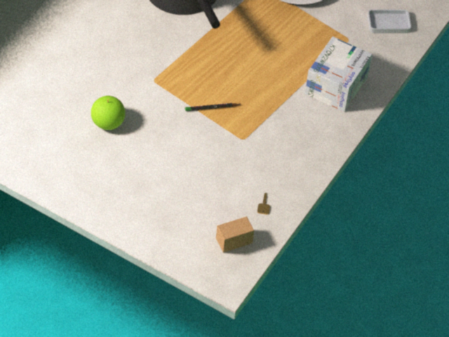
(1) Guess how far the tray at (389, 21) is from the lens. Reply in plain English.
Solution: In camera coordinates, the tray at (389, 21) has a depth of 3.81 metres.
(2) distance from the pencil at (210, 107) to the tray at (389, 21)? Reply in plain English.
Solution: Measured in 3D, the distance from the pencil at (210, 107) to the tray at (389, 21) is 0.55 metres.
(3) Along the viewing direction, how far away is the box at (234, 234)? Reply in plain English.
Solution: The box at (234, 234) is at a depth of 3.32 metres.
